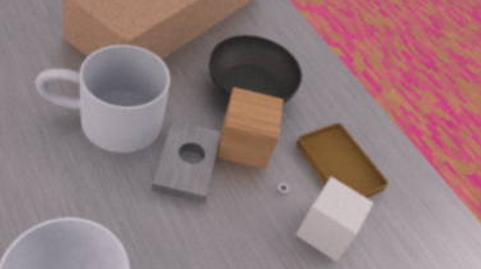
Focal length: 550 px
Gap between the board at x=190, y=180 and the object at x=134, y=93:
0.8 centimetres
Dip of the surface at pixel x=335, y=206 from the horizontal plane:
0°
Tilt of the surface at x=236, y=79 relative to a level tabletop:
0°
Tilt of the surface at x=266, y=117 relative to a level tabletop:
0°
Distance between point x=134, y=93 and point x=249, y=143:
13.7 centimetres
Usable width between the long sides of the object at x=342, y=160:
5.4 centimetres
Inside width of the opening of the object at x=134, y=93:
7.6 centimetres
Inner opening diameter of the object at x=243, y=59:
10.0 centimetres
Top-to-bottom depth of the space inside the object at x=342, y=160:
0.8 centimetres
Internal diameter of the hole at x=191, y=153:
2.5 centimetres
